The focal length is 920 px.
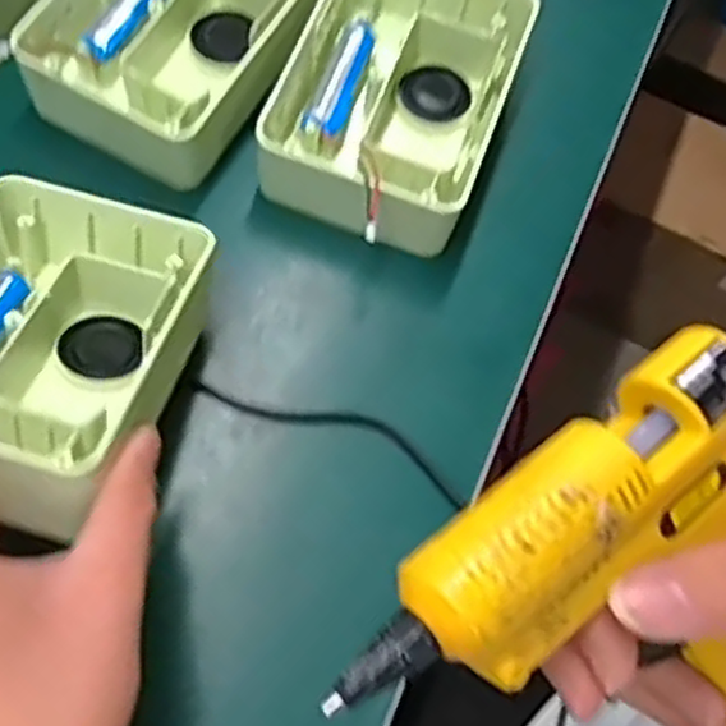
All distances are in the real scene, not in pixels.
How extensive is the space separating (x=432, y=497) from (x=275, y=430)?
0.078 m

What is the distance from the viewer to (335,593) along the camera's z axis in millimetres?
404

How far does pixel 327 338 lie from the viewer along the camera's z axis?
1.469ft

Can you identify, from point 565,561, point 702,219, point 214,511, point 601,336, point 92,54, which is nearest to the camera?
point 565,561

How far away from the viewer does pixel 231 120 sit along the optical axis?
1.529 feet

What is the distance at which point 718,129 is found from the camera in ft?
3.430

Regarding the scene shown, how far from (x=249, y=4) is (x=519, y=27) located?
147 mm

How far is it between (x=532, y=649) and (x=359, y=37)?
351 millimetres

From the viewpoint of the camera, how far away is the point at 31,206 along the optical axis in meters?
0.408

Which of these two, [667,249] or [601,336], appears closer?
[667,249]

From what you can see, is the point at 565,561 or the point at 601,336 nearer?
the point at 565,561

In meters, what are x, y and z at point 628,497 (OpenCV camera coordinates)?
(0.066, 0.034, 0.237)

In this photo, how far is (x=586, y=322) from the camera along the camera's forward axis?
1.283 meters

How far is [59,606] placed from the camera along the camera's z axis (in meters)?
0.289

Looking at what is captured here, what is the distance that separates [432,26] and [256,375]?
206 mm

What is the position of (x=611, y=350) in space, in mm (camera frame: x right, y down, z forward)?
(343, -17, 1303)

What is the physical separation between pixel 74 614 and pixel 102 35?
1.020 feet

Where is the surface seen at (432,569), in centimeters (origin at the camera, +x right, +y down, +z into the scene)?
(1.6, 4.9, 22.1)

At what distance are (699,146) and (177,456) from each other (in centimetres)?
82.2

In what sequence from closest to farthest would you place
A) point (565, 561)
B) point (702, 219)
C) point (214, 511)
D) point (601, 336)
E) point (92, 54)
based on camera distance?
point (565, 561), point (214, 511), point (92, 54), point (702, 219), point (601, 336)

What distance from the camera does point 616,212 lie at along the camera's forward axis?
3.536 feet

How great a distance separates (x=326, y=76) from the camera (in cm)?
47.8

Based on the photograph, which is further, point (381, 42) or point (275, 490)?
point (381, 42)
